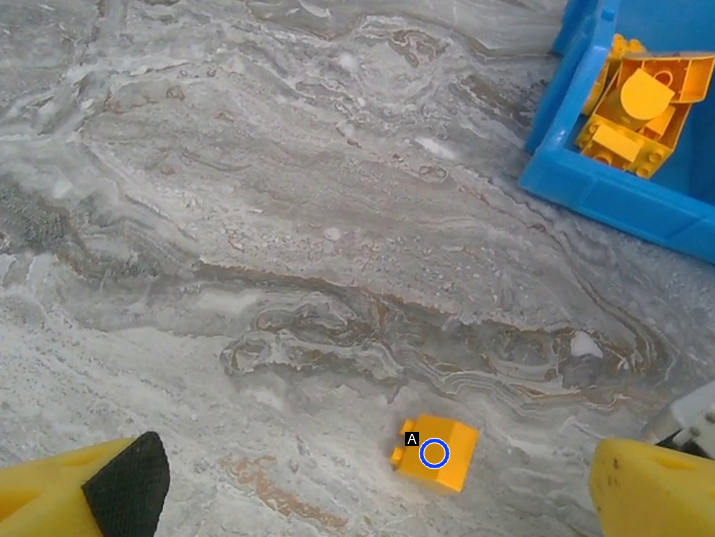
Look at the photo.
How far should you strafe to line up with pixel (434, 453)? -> 3.0 cm to the right
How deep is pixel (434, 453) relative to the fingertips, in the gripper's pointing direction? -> 10.6 cm
